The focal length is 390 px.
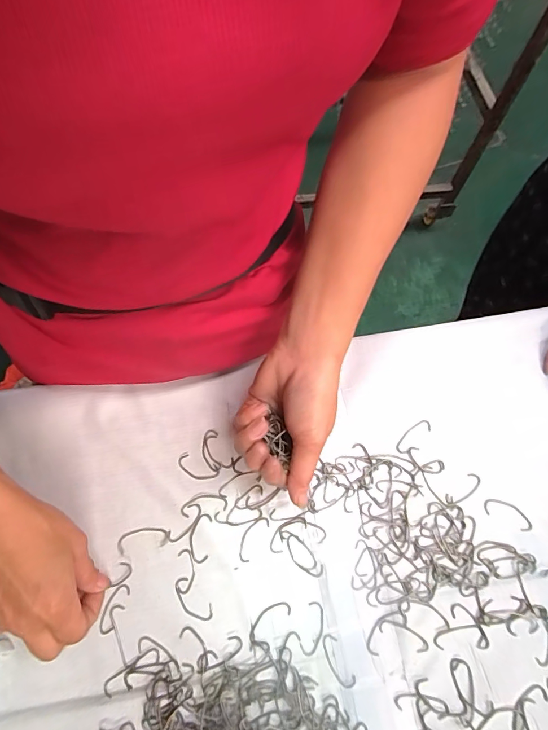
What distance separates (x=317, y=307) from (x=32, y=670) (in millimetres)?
342

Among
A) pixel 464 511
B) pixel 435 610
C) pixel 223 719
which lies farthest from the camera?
pixel 464 511

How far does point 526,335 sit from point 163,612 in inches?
16.55

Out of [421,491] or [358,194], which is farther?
[421,491]

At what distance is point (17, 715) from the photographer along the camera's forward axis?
262 millimetres

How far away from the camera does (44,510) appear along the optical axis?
25.0 cm

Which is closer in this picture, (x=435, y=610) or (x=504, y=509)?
(x=435, y=610)

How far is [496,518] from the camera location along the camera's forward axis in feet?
1.107

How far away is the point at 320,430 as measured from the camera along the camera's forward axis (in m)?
0.277

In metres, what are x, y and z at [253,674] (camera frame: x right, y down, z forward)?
(-0.016, 0.230, 0.281)

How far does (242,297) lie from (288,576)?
0.224m

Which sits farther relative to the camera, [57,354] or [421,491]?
[421,491]

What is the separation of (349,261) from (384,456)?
17.4 centimetres

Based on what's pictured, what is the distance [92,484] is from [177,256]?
0.719ft

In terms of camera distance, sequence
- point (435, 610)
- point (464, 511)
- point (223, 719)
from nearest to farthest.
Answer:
point (223, 719)
point (435, 610)
point (464, 511)

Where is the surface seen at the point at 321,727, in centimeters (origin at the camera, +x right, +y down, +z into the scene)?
(3.4, 26.0, 27.2)

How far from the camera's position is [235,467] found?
342 mm

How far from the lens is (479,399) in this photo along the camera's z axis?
382 millimetres

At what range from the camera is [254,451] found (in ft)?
0.915

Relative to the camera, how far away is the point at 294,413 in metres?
0.279

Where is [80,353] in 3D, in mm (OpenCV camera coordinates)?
(-149, -8, 294)

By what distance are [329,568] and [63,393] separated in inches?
11.17

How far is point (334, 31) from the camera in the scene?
0.485 feet
